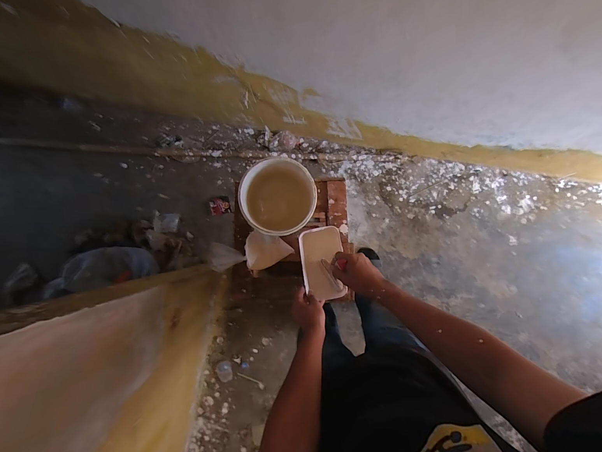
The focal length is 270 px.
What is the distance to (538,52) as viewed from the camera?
630mm

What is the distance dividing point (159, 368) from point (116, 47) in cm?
106.3

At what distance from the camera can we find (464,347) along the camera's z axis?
0.38 m

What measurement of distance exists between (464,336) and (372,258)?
96.9 centimetres

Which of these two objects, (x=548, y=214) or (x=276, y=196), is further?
(x=548, y=214)

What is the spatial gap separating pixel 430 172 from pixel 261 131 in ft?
2.87

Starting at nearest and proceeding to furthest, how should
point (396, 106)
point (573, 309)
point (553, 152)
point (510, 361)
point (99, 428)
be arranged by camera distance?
point (510, 361) < point (99, 428) < point (396, 106) < point (553, 152) < point (573, 309)

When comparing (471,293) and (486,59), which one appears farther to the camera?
(471,293)

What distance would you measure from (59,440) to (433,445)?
699mm

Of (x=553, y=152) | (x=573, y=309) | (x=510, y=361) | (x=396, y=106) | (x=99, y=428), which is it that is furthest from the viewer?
(x=573, y=309)

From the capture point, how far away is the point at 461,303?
130.4cm

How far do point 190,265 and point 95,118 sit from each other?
3.030ft

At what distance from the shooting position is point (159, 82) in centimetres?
114.1

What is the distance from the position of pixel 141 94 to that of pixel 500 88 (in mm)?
1368

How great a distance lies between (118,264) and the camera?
120.3 cm

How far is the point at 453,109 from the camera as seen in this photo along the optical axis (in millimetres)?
912

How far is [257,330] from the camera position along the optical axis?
52.75 inches

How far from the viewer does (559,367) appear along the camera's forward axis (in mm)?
1276

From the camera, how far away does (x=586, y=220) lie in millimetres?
1310

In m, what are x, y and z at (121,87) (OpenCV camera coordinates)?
(-0.780, -0.597, 1.174)

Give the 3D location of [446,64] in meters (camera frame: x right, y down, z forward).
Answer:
(0.394, -0.434, 0.732)

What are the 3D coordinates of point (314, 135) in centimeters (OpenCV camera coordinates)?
(6.4, -44.2, 132.5)

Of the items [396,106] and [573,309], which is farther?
[573,309]
